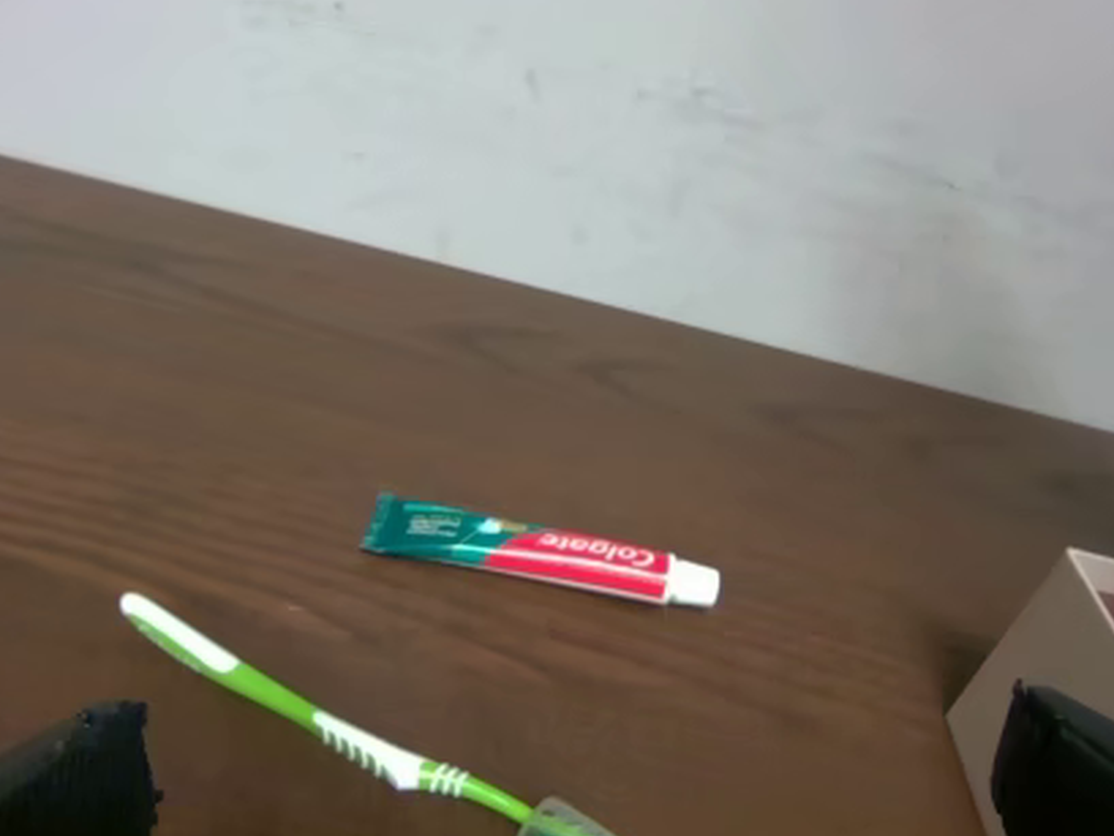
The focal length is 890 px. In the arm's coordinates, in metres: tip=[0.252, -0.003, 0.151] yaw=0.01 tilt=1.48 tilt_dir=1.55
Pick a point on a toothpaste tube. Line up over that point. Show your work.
Toothpaste tube: pixel (426, 532)
Where the gripper would land: below the image
Gap right in the image ~ -0.011 m
Gap up in the image ~ 0.222 m
Image right, in the arm's axes = (cos(yaw), sin(yaw)) = (cos(0.01), sin(0.01)) = (1.000, 0.010)
Image up, in the arm's axes = (-sin(yaw), cos(yaw)) = (-0.010, 1.000)
Move = gap right * image right + gap up * image up = -0.011 * (1.000, 0.010) + 0.222 * (-0.010, 1.000) = (-0.013, 0.222) m
New position = tip + move = (0.252, -0.003) + (-0.013, 0.222) = (0.239, 0.219) m
Distance to move = sqrt((-0.013)**2 + 0.222**2) = 0.222 m
Lined up before moving (within 0.02 m)? 0.222 >= 0.02, so no
